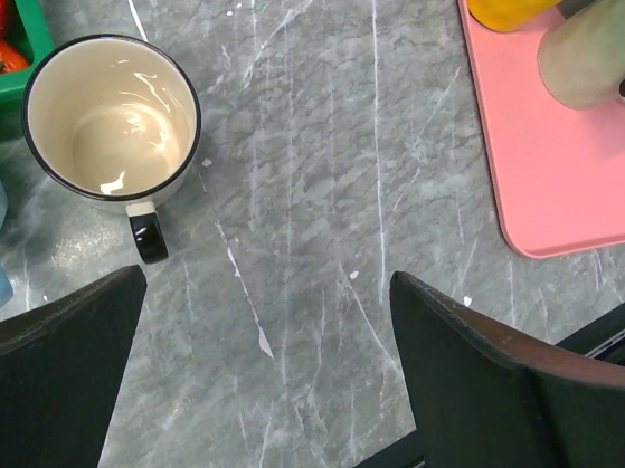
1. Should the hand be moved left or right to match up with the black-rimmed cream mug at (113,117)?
left
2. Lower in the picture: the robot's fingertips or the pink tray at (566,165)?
the robot's fingertips
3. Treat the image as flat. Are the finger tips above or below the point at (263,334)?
above
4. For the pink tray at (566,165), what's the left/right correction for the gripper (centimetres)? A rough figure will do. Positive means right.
27
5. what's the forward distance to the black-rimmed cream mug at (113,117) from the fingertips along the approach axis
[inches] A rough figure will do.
7
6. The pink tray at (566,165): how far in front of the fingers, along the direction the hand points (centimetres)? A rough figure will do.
23
